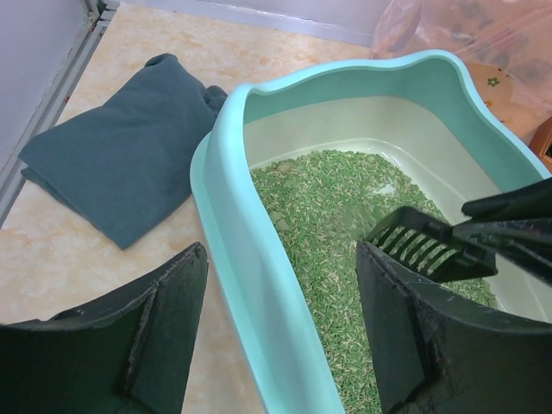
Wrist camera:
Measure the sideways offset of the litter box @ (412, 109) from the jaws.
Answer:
About 16.7cm to the right, I think.
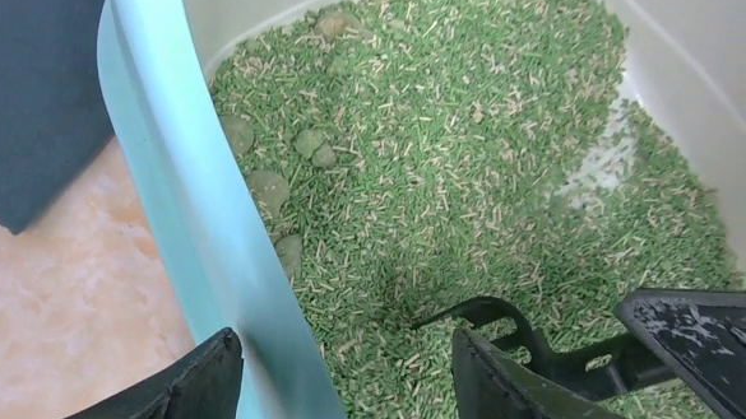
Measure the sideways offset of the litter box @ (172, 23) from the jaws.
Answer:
About 5.0cm to the left, I think.
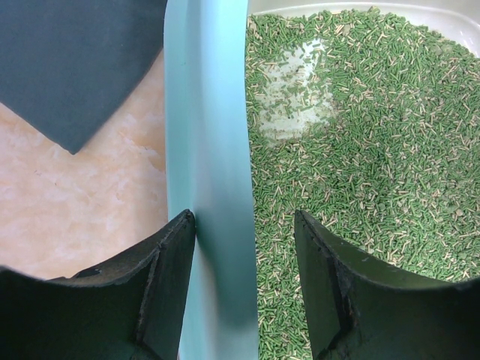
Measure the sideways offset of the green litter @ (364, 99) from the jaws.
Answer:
About 11.0cm to the right, I think.
